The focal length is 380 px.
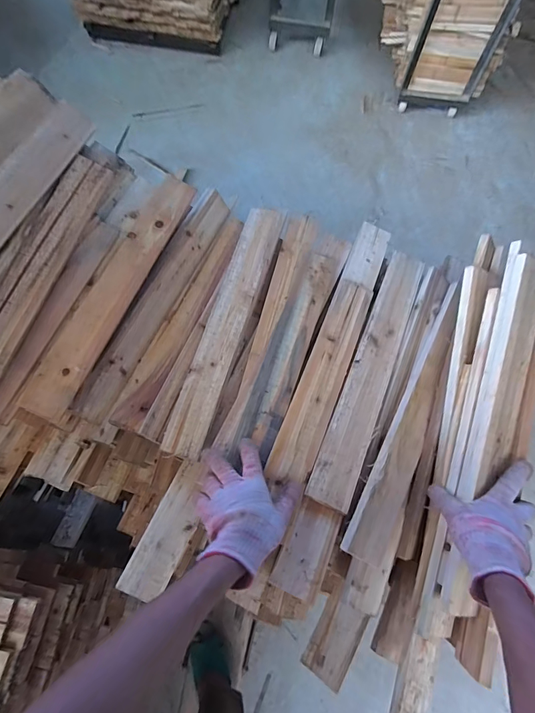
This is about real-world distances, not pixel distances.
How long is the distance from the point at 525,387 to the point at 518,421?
0.050 metres

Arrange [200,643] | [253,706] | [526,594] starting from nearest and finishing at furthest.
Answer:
[526,594] → [200,643] → [253,706]

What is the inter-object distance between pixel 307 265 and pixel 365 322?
14.9 cm

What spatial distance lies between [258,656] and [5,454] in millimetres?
1352

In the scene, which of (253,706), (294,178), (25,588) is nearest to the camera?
(25,588)

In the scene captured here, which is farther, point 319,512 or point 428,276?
point 428,276

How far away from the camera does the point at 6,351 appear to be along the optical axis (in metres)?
0.514

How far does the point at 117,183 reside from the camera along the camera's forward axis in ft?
2.353

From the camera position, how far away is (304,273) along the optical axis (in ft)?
2.293

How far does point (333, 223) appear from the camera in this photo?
228.0 cm

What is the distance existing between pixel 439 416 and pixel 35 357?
1.997 ft

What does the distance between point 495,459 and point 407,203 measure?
7.218 ft

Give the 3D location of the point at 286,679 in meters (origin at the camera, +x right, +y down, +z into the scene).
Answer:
(0.072, 1.209, 1.411)

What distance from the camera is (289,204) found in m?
2.300

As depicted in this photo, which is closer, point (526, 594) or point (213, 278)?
point (526, 594)

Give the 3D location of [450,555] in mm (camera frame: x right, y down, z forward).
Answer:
(241, 263, 510)

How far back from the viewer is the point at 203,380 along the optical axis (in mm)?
614

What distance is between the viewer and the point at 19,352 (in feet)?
1.741

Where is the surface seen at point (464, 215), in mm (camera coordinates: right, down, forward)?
(1184, -848, 2381)

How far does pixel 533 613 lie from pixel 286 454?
305mm

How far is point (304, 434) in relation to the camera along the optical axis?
558mm

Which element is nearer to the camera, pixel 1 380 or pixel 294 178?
pixel 1 380

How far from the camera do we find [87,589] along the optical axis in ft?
2.396
